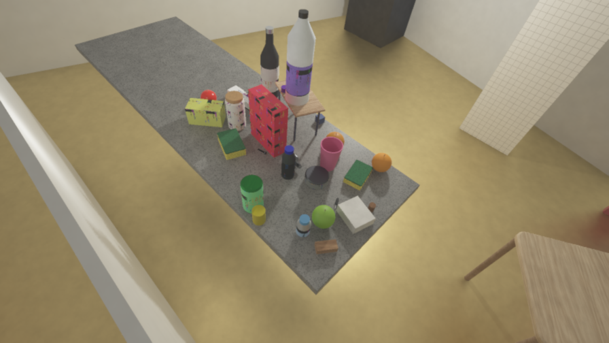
Prompt: How far off is the can near [317, 177] from the sponge near [357, 174]?
Response: The distance is about 0.15 meters.

Prompt: As seen in the photo, which lies farther from the camera: the can near [317, 177] or the bottle near [270, 63]?
Response: The bottle sits farther back.

Prompt: Which of the spot at [238, 139] or the spot at [354, 288] is the shorter distance from the camera?
Response: The spot at [238, 139] is nearer.

Prompt: I'm trying to figure out if the spot at [455, 175] or the spot at [281, 110] is closer to the camera. Which?
Response: Pretty sure it's the spot at [281, 110].

Prompt: Relative to the camera, is the sponge near [357, 174] farther off than the spot at [340, 275]? Yes or no?
Response: No

Prompt: So is the spot at [254, 329] further from the camera than 1.7 meters, would you say? Yes or no?
Response: No

Prompt: How far is the spot at [578, 22] from where the picture was taken?
Response: 1.58 meters, roughly.

Prompt: what is distance between the spot at [254, 329] and the spot at [238, 139]
Response: The distance is about 0.85 meters.

